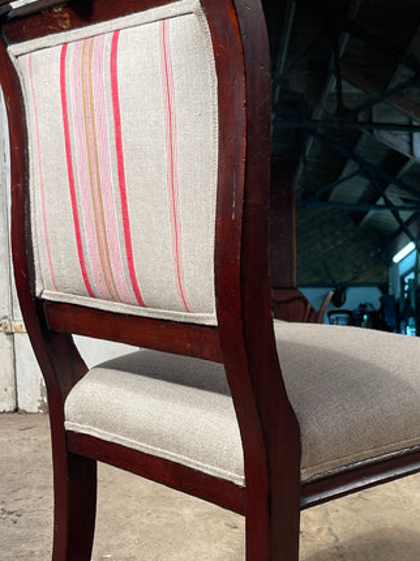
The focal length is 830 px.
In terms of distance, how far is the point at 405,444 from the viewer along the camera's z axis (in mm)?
1004

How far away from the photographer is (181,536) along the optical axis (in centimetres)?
190

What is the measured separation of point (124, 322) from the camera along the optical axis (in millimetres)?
1039

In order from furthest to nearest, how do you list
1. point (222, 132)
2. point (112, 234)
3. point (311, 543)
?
point (311, 543) > point (112, 234) > point (222, 132)

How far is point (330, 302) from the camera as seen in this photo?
380 cm

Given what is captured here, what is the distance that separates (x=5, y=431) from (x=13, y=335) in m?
0.42

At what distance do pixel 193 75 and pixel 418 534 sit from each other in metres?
1.39

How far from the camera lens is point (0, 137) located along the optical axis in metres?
3.21

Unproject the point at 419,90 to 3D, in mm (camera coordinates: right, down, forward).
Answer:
(864, -776, 3508)

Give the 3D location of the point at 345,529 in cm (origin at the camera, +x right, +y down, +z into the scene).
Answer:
(32, 59, 193)

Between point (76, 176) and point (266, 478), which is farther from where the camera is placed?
point (76, 176)

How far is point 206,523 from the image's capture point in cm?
198

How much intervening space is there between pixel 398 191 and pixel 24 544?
94.1 inches

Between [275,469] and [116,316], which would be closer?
[275,469]

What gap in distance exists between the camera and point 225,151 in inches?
33.0

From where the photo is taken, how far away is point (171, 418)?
1.00m

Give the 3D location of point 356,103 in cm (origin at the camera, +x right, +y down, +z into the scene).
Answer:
(62, -74, 359)

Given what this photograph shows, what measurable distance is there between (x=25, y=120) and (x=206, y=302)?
1.42 feet

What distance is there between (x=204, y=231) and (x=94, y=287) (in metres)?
0.24

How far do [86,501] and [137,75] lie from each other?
64cm

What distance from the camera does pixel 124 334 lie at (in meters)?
1.04

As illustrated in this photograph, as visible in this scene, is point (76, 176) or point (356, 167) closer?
point (76, 176)

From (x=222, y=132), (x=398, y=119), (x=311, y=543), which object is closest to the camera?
(x=222, y=132)
